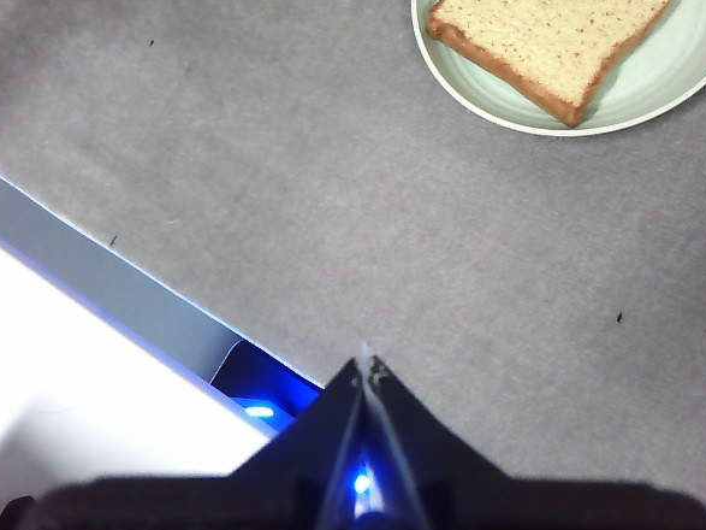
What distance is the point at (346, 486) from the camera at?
around 10.1 cm
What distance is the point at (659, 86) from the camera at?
around 32.4 cm
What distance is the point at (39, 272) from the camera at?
around 41.8 cm
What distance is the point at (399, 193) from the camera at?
around 35.9 cm
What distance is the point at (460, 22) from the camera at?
around 33.9 cm
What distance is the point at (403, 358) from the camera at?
around 34.1 cm
